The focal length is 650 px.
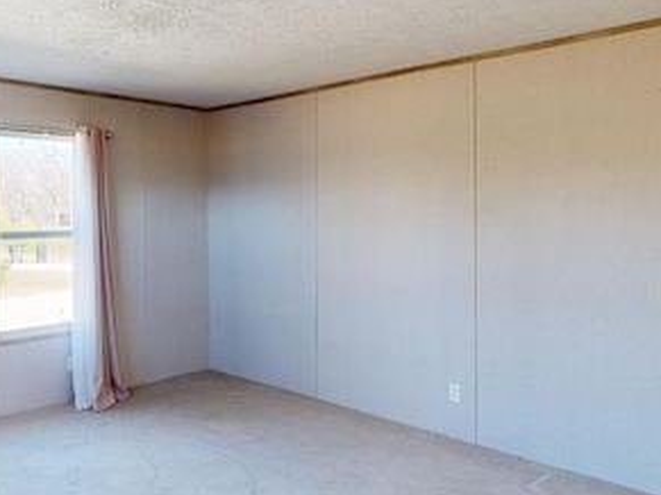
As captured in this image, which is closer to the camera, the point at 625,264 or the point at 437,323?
the point at 625,264

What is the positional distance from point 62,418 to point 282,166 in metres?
2.63

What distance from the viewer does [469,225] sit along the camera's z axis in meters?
4.45

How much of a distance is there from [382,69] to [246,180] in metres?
1.66

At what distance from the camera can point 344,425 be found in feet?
15.3

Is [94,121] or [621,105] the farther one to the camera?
[94,121]

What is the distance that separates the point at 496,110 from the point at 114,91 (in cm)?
282

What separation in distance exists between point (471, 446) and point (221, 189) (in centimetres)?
293

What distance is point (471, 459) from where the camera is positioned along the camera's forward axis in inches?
166

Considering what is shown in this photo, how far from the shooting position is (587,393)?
4067mm

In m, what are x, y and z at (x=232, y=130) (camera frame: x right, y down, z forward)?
(-0.90, -1.06, 5.78)

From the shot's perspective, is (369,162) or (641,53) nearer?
(641,53)

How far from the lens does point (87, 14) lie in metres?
3.00

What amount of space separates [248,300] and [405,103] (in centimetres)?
218

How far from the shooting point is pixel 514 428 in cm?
434

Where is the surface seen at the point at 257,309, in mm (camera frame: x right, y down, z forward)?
(-657, 537, 5661)

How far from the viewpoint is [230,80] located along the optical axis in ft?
15.5

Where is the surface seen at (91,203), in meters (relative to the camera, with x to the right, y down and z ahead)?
(-1.84, -0.34, 4.75)

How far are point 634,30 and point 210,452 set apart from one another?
3.34 meters

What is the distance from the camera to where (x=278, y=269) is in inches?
217

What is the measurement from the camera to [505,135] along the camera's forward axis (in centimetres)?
428
